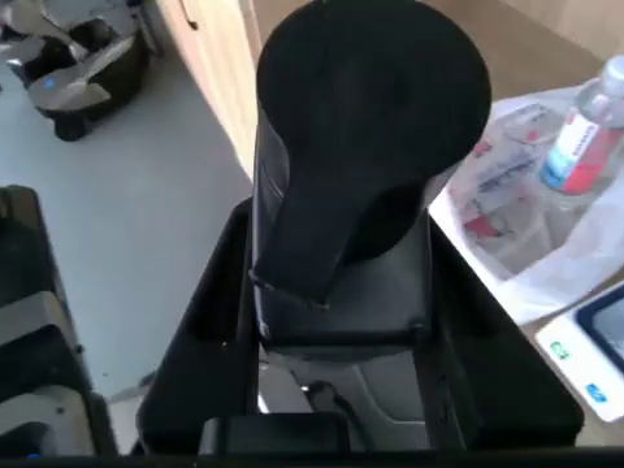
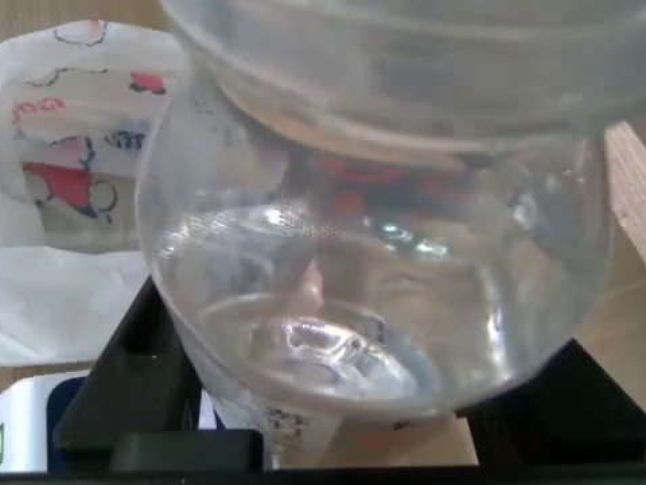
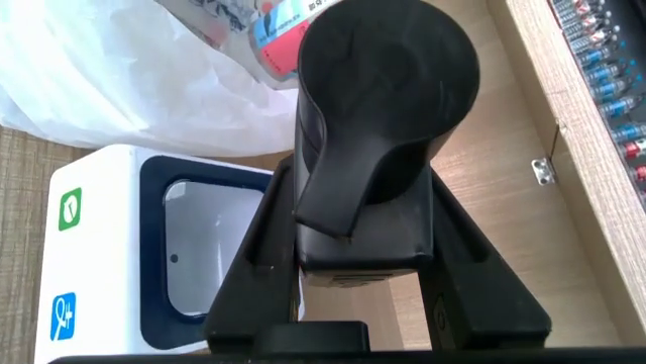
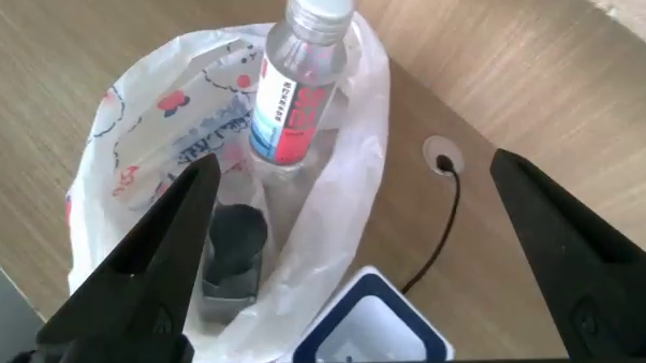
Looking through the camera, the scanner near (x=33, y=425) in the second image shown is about 0.18 m away.
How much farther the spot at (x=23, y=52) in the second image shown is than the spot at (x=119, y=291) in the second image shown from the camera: 0.03 m.
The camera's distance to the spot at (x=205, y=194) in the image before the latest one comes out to 0.18 m.
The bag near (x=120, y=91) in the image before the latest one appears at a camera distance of 0.14 m.
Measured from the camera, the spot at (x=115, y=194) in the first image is 1.60 m away.
